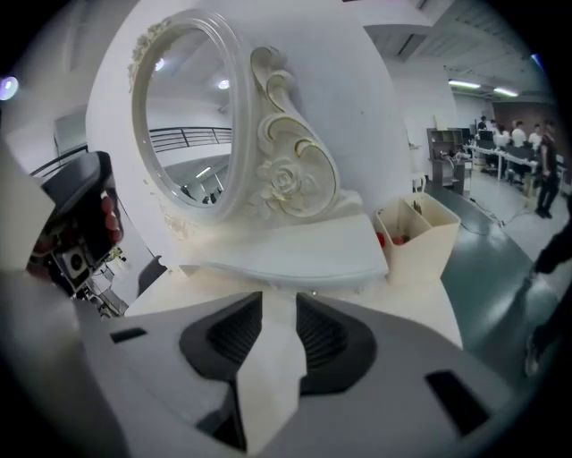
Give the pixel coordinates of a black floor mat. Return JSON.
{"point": null}
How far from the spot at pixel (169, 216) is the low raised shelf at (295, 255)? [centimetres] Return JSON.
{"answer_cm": 56.7}
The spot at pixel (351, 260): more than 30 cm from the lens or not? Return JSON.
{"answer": false}
